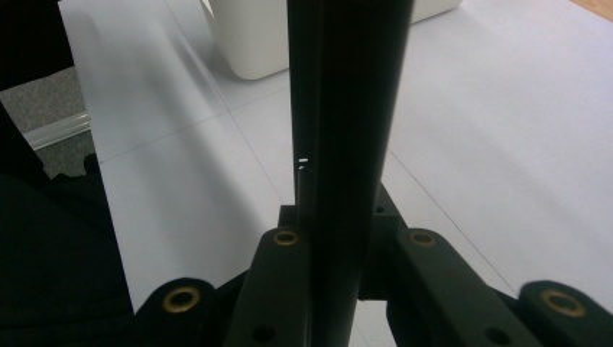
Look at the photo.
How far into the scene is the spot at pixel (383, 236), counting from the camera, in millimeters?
77 millimeters
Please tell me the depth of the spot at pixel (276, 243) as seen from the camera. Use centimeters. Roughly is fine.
7 centimeters
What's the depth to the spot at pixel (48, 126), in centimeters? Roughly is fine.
114 centimeters
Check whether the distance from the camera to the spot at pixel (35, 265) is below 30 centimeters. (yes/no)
yes
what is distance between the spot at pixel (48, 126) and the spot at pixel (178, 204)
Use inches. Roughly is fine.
50 inches
